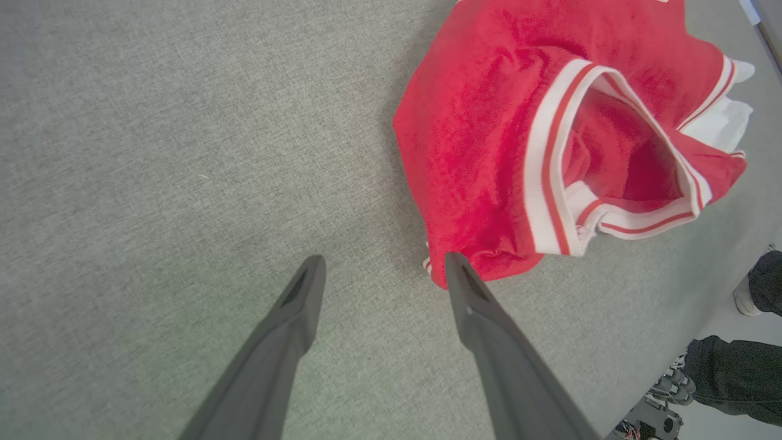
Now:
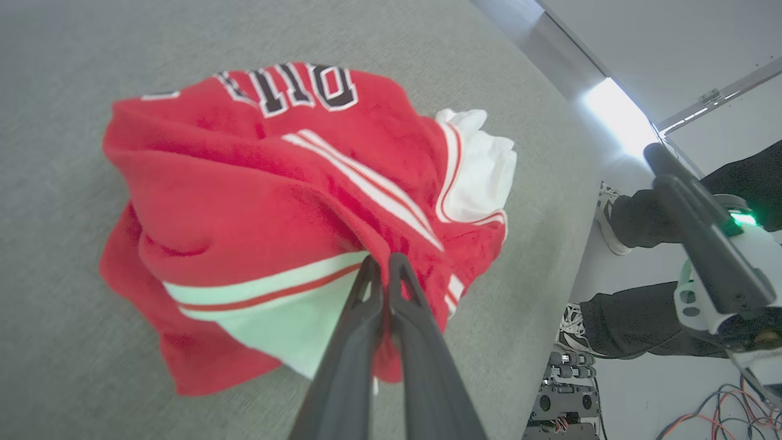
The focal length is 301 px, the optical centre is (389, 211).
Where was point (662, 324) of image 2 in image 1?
[778, 385]
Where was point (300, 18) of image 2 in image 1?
out of view
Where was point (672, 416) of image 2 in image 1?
out of view
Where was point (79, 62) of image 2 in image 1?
out of view
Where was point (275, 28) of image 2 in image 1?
out of view
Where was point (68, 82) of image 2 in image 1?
out of view
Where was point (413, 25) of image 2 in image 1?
out of view
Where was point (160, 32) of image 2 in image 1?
out of view
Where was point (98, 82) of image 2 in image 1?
out of view
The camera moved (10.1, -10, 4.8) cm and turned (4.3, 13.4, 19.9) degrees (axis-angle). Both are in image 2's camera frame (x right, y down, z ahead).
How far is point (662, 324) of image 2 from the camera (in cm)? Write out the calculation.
Same point in image 1: (778, 385)
Lens distortion: too large to triangulate
Depth by eye ≈ 51.5 cm
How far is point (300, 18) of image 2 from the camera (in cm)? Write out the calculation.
Same point in image 1: out of view, so can't triangulate
Depth by eye ≈ 28.6 cm
